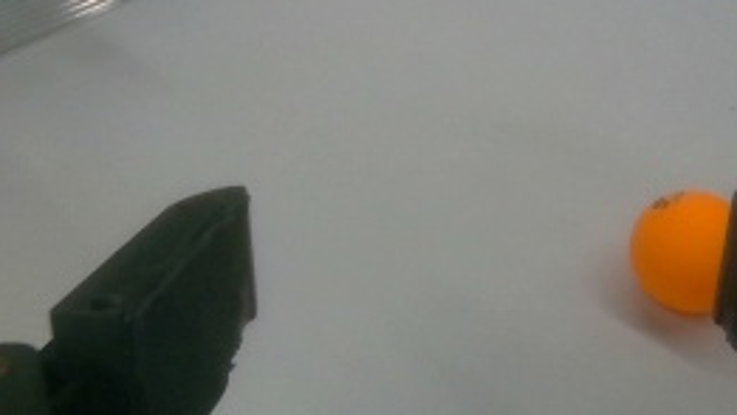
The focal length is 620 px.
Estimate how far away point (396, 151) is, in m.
0.284
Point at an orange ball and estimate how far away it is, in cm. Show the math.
Pixel: (676, 249)
Endpoints: (667, 309), (685, 192)
Apparent size = √((685 − 667)² + (309 − 192)²) = 118 px
Real size ≈ 3.9 cm
Depth = focal length × real size / apparent size = 620 × 3.9 / 118 = 20.5 cm
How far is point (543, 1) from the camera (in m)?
0.375
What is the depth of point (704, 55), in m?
0.327
